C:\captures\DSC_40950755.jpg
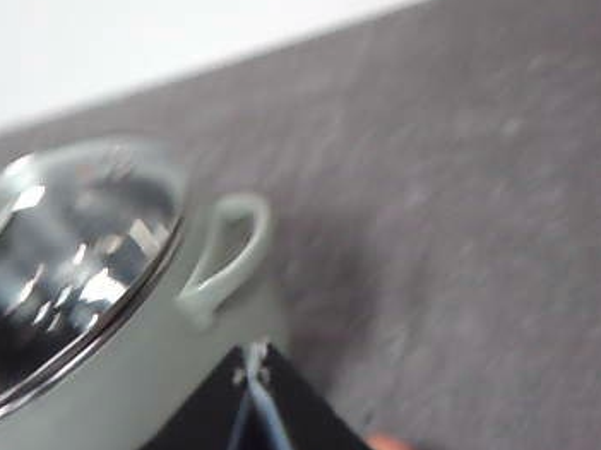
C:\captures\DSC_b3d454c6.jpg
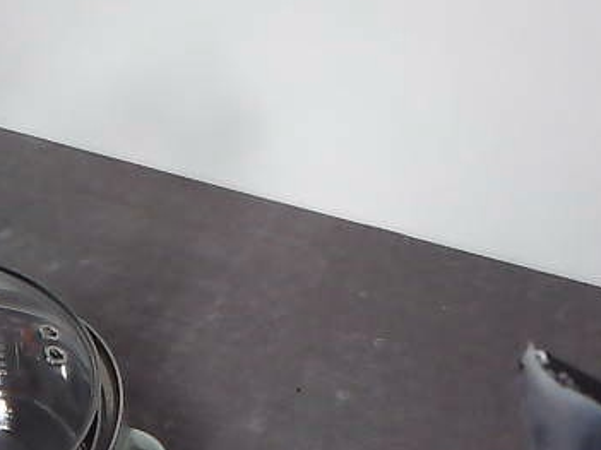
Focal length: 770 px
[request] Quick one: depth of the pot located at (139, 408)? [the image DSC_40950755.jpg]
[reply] That's 33.4 cm.
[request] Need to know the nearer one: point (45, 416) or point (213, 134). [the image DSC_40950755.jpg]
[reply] Point (45, 416).
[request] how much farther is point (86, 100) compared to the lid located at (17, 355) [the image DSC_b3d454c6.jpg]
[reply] Close to 39.1 cm.
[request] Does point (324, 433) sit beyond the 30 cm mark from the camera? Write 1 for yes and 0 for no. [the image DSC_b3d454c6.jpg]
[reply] 1
